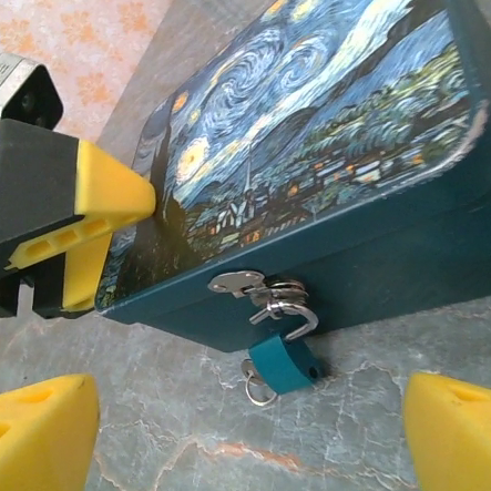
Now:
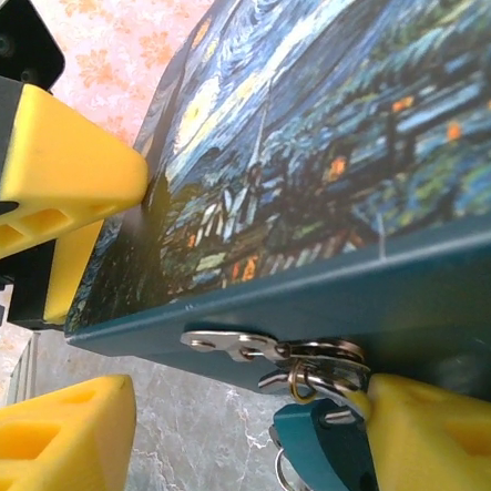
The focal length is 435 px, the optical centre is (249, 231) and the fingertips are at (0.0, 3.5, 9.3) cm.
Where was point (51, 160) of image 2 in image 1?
[102, 188]
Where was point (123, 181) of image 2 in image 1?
[144, 201]
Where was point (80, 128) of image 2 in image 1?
[115, 167]
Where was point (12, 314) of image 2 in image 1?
[35, 304]
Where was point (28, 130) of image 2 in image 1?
[87, 169]
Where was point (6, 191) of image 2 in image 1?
[79, 208]
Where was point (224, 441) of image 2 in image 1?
[202, 392]
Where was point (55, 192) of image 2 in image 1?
[107, 208]
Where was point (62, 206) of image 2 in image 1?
[107, 217]
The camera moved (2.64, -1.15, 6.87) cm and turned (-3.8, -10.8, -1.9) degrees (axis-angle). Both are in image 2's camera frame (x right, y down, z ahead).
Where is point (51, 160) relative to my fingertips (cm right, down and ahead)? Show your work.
Same point in image 1: (102, 188)
Lens distortion: small
With the camera's turn undone = (102, 188) rotated by (3.8, 10.8, 1.9) degrees = (190, 158)
Parallax in x = 190 − 51 = 139 px
Pixels from centre = 190 − 249 = -59 px
Depth = (focal length × move right − pixels from centre × move ahead) / parallax = (435 × 2.64 − (-59) × 6.87) / 139 = (1148.4 − (-405.33)) / 139 = 1553.73 / 139 = 11.2 cm
Right of the camera = (x − centre x) × depth / focal length = (51 − 249) × 11.2 / 435 = -5.1 cm
Down from the camera = (y − centre y) × depth / focal length = (160 − 231) × 11.2 / 435 = -1.8 cm
Offset = (right, down, depth) − fingertips = (-5.1, -1.8, 11.2) − (0.0, 3.5, 9.3) = (-5.1, -5.3, 1.9) cm
Would the fingertips close on that exact spot? no
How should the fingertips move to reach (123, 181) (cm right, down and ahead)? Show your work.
Same point in image 1: (144, 201)
Lens distortion: small
With the camera's turn undone = (144, 201) rotated by (3.8, 10.8, 1.9) degrees = (229, 171)
Parallax in x = 229 − 123 = 106 px
Pixels from centre = 229 − 249 = -20 px
Depth = (focal length × move right − pixels from centre × move ahead) / parallax = (435 × 2.64 − (-20) × 6.87) / 106 = (1148.4 − (-137.4)) / 106 = 1285.8 / 106 = 12.1 cm
Right of the camera = (x − centre x) × depth / focal length = (123 − 249) × 12.1 / 435 = -3.5 cm
Down from the camera = (y − centre y) × depth / focal length = (181 − 231) × 12.1 / 435 = -1.4 cm
Offset = (right, down, depth) − fingertips = (-3.5, -1.4, 12.1) − (0.0, 3.5, 9.3) = (-3.5, -4.9, 2.8) cm
Would the fingertips close on that exact spot? no
